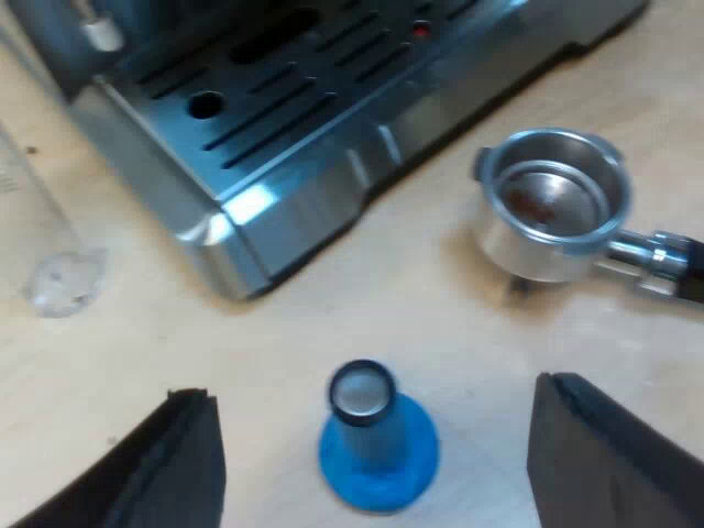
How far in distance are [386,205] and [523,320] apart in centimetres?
9.6

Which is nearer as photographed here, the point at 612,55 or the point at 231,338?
the point at 231,338

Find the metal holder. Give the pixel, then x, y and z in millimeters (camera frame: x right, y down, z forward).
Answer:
(551, 204), at (82, -33, 287)

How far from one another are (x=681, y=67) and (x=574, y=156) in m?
0.149

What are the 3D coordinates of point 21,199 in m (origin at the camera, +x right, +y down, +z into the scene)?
(-0.141, -0.034, 0.280)

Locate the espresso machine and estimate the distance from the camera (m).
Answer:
(297, 121), 0.313 m

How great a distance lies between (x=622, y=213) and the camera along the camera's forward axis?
0.859 feet

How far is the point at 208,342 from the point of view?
1.052 ft

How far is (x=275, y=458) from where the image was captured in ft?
0.942

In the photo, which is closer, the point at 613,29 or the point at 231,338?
the point at 231,338

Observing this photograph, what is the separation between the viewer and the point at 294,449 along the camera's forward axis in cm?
28.8

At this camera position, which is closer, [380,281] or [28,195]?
[28,195]

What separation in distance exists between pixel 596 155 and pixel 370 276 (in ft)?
0.387

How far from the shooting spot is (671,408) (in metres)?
0.280

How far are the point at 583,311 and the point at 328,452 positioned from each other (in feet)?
0.436

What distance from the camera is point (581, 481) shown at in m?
0.098

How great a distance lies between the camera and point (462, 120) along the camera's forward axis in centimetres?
34.8

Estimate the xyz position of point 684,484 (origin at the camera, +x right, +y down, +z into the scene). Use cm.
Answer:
(3.8, 2.4, 7.9)

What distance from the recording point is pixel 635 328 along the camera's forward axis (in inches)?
11.84

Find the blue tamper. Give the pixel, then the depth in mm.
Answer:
(377, 440), 229 mm
